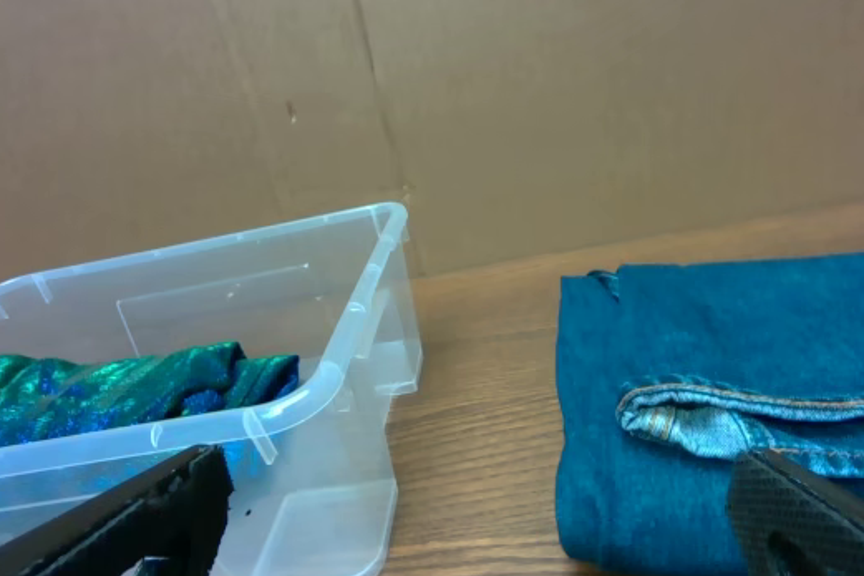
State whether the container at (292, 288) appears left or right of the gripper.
left
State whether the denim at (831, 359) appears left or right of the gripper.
right
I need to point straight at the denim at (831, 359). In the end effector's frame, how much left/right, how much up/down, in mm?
right: 203 millimeters, down: 97 millimeters
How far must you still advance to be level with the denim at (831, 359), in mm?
192 millimeters
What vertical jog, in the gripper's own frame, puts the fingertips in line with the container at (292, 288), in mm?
down: 131 millimeters
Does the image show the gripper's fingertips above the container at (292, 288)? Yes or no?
no
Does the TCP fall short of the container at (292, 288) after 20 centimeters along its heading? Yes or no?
yes
